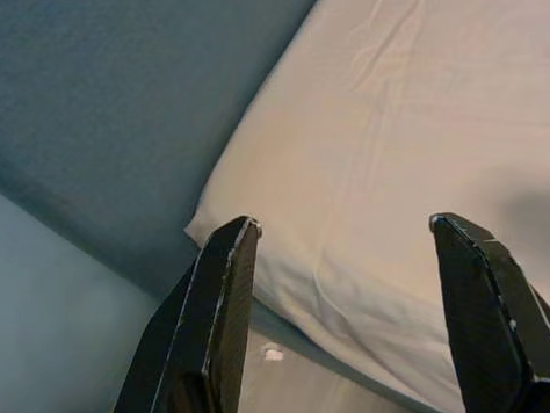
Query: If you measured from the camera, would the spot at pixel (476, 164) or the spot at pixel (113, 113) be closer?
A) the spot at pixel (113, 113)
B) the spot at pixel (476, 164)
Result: A
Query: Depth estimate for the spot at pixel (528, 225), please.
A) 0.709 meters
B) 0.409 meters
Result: B
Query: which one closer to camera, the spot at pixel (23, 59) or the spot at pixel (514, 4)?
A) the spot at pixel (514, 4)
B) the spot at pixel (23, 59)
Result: B
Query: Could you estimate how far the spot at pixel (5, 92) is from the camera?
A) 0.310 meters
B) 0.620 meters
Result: A
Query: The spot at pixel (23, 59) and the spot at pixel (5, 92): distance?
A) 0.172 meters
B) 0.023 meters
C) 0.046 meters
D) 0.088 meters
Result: B
